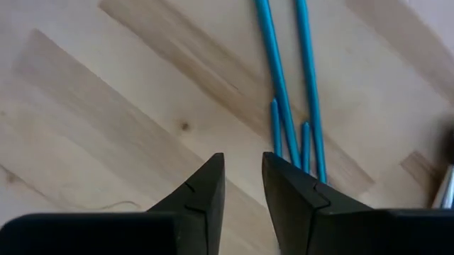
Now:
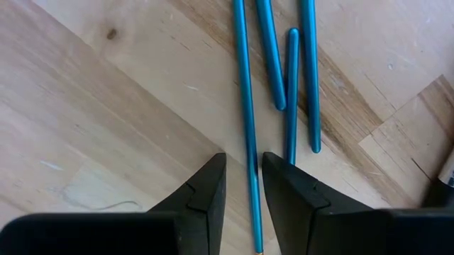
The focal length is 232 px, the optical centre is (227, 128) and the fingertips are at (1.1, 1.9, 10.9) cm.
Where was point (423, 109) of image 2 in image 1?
[406, 174]
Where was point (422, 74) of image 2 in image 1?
[401, 150]
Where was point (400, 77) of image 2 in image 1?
[384, 152]
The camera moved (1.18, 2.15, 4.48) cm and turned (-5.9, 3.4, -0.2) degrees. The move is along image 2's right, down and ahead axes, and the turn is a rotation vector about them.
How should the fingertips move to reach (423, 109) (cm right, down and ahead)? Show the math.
In image 1: (406, 174)
Lens distortion: small
Corrected for the turn = (406, 174) rotated by (5.9, -3.4, 0.2) degrees = (382, 149)
Shift in x = 382 - 423 = -41 px
Pixels from centre = 382 - 227 = 155 px
Depth = (focal length * move right - pixels from centre * move ahead) / shift = (232 * 1.18 - 155 * 4.48) / (-41) = (273.76 - 694.4) / (-41) = -420.64 / (-41) = 10.3 cm
Right of the camera ~ 8.9 cm
Down from the camera ~ -0.8 cm
From the fingertips = (right, down, depth) - fingertips = (8.9, -0.8, 10.3) - (1.1, 1.9, 10.9) = (7.8, -2.7, -0.6) cm
Would the fingertips close on that exact spot? no
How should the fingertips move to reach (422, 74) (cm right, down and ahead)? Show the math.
In image 1: (401, 150)
Lens distortion: small
Corrected for the turn = (401, 150) rotated by (5.9, -3.4, 0.2) degrees = (380, 126)
Shift in y = 126 - 74 = 52 px
Pixels from centre = 126 - 128 = -2 px
Depth = (focal length * move down - pixels from centre * move ahead) / shift = (232 * 2.15 - (-2) * 4.48) / 52 = (498.8 - (-8.96)) / 52 = 507.76 / 52 = 9.8 cm
Right of the camera ~ 8.4 cm
Down from the camera ~ -2.3 cm
From the fingertips = (right, down, depth) - fingertips = (8.4, -2.3, 9.8) - (1.1, 1.9, 10.9) = (7.3, -4.2, -1.1) cm
Would the fingertips close on that exact spot? no
